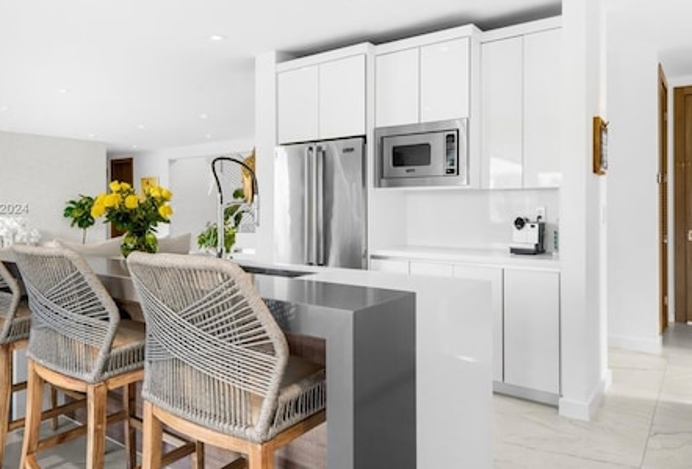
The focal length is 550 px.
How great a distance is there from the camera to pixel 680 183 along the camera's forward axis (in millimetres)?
5353

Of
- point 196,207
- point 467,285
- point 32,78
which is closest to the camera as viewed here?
point 467,285

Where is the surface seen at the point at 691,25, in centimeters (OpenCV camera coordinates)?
(242, -147, 387)

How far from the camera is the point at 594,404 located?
3207 millimetres

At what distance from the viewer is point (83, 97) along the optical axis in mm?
6024

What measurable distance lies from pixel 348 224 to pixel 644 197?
99.4 inches

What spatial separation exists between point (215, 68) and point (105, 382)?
3.78 meters

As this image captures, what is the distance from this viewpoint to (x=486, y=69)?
143 inches

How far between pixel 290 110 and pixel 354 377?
3.32 metres

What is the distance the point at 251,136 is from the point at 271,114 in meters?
5.19

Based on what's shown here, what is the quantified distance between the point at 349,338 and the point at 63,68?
4.65 meters

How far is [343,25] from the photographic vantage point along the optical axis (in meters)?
3.77

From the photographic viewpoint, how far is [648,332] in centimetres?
448

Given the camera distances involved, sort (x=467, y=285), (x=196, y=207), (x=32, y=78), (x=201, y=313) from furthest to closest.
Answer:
1. (x=196, y=207)
2. (x=32, y=78)
3. (x=467, y=285)
4. (x=201, y=313)

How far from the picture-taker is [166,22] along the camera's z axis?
12.1 feet

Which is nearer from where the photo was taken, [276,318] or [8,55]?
[276,318]

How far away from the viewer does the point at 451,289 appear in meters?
1.82

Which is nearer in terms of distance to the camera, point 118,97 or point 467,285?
point 467,285

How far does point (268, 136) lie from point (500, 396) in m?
2.56

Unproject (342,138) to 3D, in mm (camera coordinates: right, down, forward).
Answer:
(-31, -711, 4023)

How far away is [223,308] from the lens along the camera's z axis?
4.15ft

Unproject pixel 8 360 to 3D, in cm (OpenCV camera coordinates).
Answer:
(-135, 50, 218)

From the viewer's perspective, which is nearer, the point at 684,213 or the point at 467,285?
the point at 467,285
